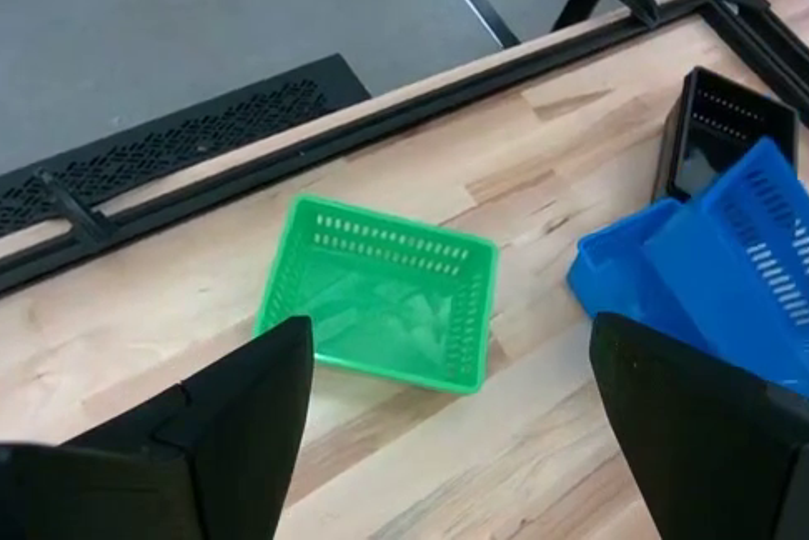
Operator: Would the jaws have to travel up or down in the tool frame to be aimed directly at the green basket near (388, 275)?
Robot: down
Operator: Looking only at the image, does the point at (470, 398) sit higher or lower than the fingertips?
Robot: lower
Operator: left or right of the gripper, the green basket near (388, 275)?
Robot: left
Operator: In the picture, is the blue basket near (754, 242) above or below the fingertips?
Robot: above
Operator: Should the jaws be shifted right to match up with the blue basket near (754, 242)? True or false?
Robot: true
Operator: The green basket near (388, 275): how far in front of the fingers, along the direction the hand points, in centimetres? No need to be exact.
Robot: 31 centimetres
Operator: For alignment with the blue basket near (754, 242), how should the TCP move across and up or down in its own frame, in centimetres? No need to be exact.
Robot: 25 centimetres to the right, 8 centimetres down
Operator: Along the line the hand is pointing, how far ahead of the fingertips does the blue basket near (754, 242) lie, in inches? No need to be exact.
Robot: 11 inches
